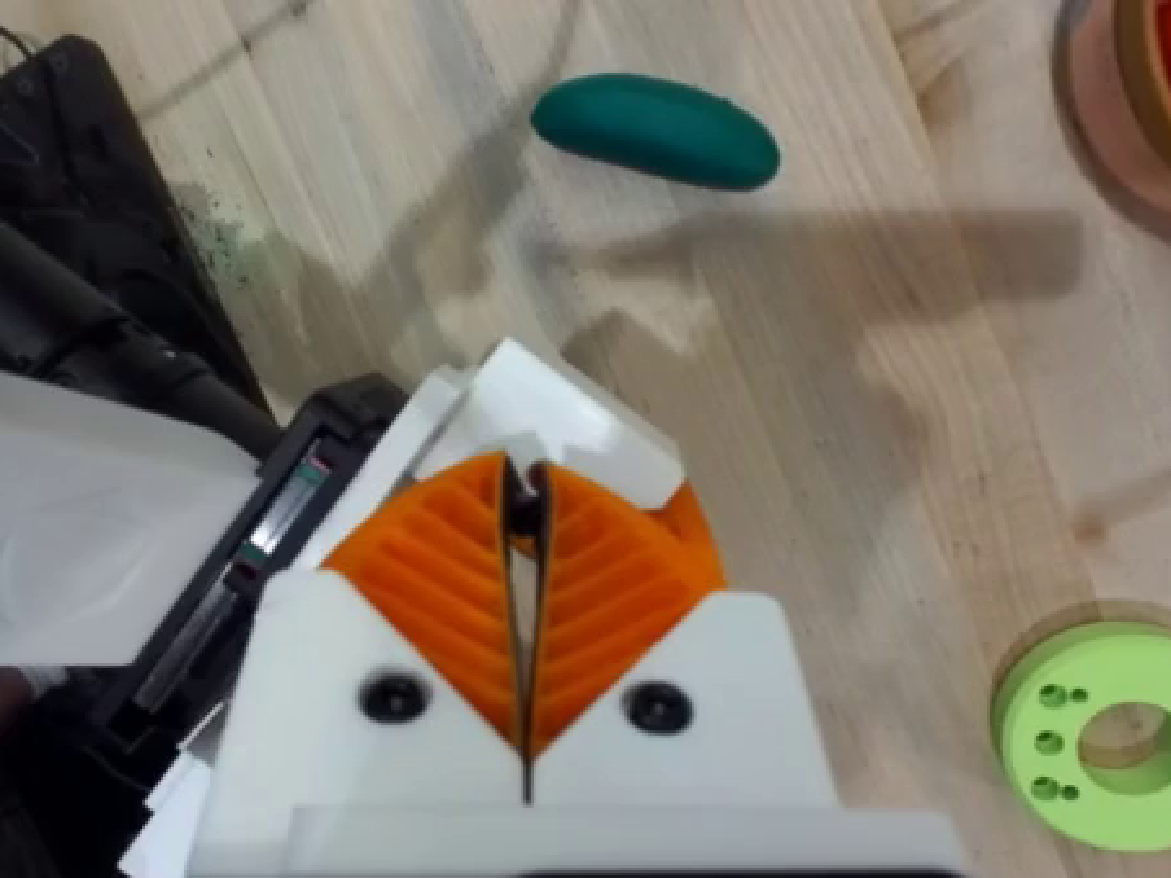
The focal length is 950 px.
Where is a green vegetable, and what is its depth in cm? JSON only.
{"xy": [654, 128], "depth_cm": 33.4}
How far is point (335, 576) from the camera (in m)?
0.14
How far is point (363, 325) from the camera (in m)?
0.41
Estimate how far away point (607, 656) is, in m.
0.13
